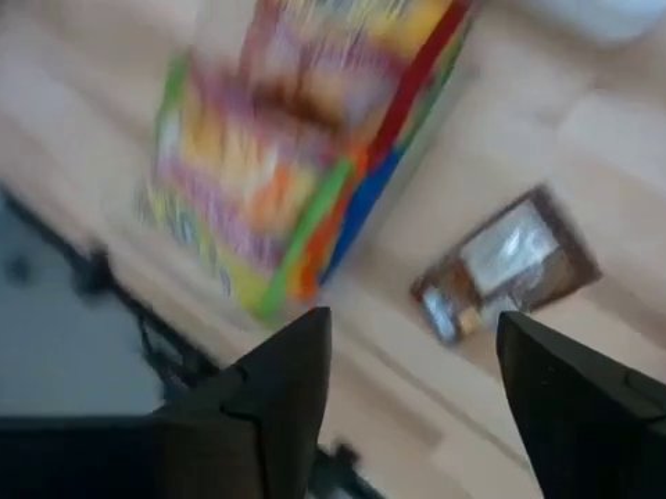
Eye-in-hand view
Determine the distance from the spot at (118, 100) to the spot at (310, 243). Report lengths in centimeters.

28.4

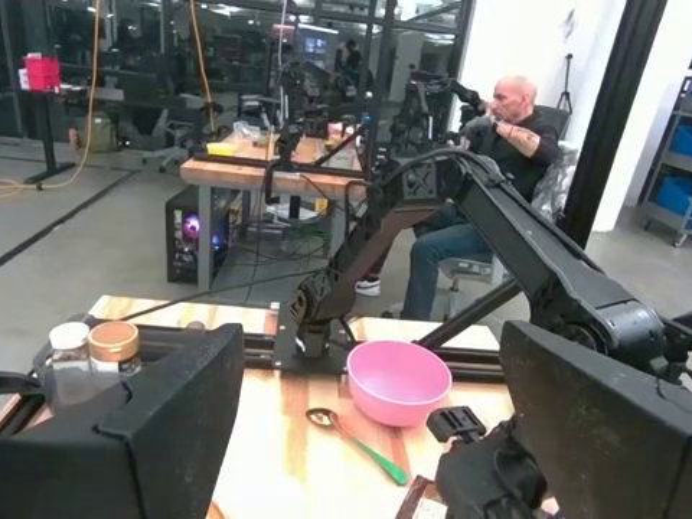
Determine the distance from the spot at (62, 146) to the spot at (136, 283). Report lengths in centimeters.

312.8

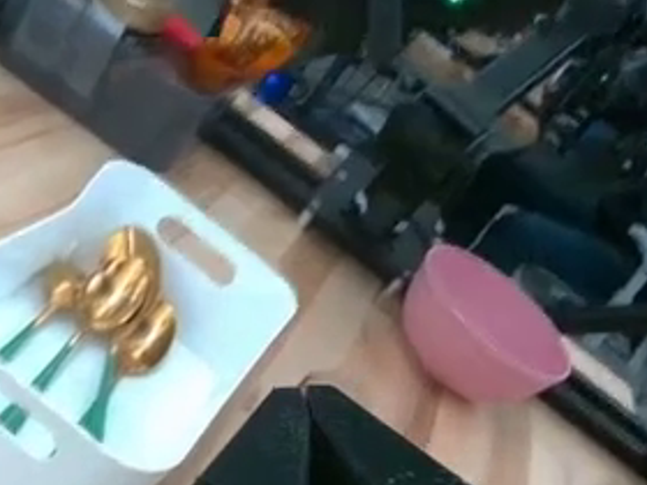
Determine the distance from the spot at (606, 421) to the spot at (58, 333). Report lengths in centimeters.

55.9

